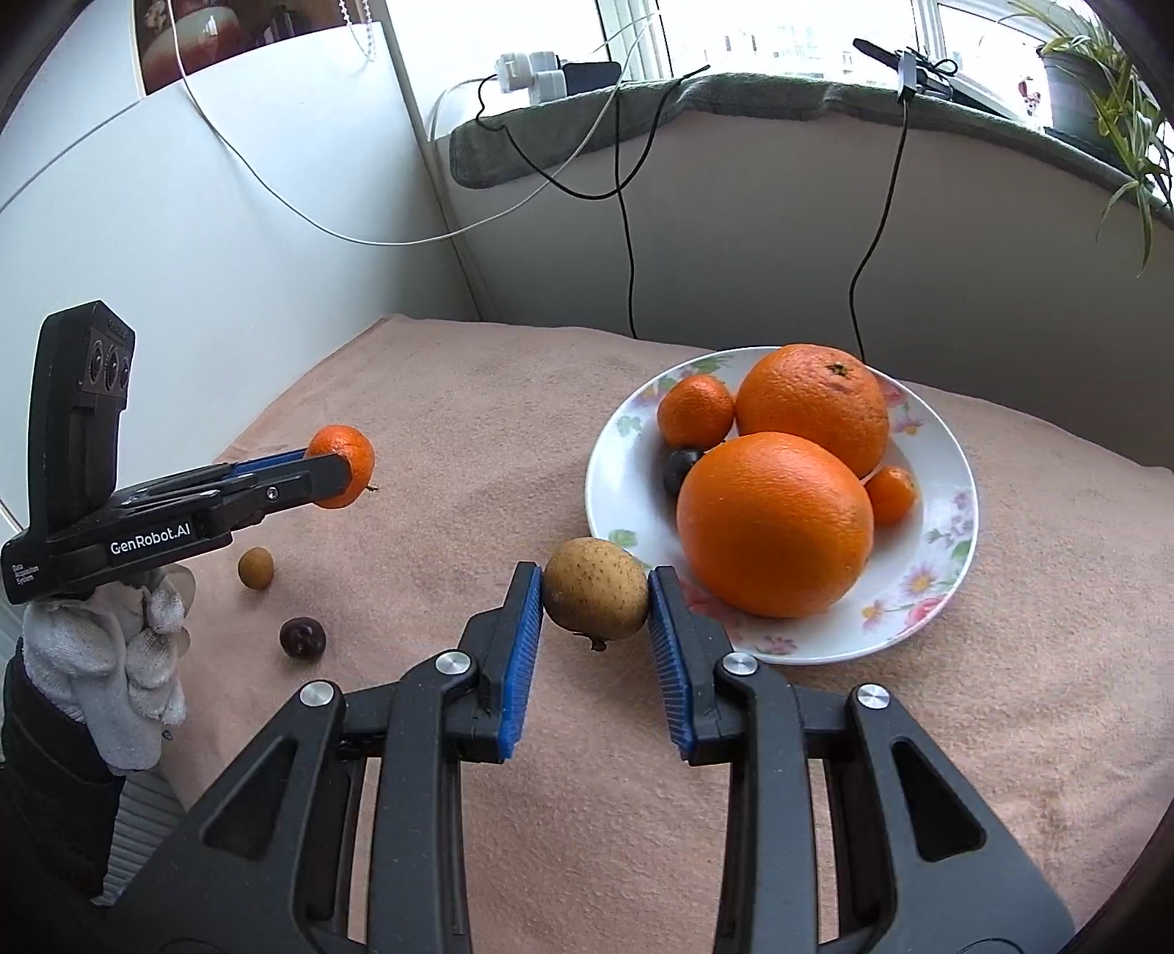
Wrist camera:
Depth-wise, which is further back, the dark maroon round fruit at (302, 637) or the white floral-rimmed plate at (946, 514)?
dark maroon round fruit
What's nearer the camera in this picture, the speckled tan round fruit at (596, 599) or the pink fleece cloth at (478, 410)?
speckled tan round fruit
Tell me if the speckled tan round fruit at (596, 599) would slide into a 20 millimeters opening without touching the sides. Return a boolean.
false
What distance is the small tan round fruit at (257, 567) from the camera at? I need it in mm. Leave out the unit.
223
